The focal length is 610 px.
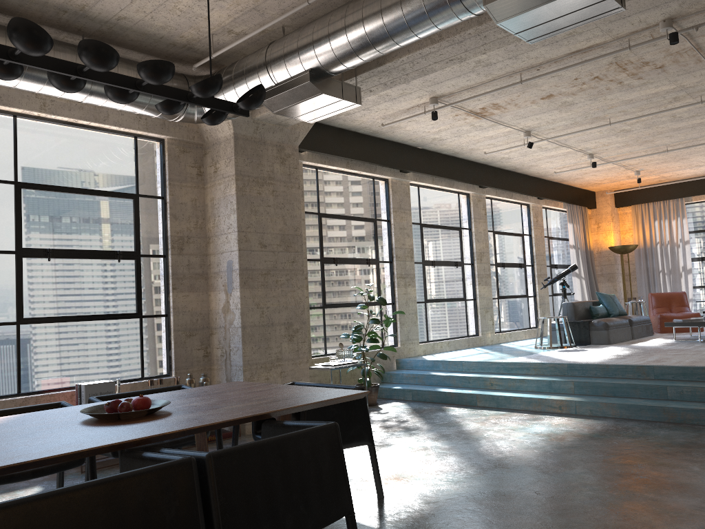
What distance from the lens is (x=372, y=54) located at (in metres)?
4.71

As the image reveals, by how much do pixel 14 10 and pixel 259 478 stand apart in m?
4.55

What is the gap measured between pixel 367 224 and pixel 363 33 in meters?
4.47

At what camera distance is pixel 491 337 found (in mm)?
10931

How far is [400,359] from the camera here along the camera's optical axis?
29.2 feet

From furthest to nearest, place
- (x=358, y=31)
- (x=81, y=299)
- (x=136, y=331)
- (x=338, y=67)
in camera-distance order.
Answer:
1. (x=136, y=331)
2. (x=81, y=299)
3. (x=338, y=67)
4. (x=358, y=31)

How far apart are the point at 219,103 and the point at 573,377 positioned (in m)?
5.22

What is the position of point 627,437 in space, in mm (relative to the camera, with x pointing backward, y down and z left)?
(-5291, 1494, -2383)

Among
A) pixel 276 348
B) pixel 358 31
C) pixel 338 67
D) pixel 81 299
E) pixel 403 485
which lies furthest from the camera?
pixel 276 348

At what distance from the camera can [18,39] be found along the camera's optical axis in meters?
2.72

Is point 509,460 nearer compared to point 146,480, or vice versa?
point 146,480

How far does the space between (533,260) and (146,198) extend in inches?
332

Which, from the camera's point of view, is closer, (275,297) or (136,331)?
(136,331)

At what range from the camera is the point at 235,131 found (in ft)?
21.2

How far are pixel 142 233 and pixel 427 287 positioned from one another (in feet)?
16.0

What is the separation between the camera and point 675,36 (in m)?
5.41

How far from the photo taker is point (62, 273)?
569 cm

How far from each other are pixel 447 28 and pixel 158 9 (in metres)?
2.40

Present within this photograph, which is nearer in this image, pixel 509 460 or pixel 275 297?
pixel 509 460

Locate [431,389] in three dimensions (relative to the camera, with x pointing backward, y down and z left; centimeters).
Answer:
(-775, 159, -100)

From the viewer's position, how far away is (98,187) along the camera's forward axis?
236 inches

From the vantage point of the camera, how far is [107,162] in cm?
610

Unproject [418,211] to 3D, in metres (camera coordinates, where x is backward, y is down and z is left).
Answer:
(-9.77, -0.84, -1.05)
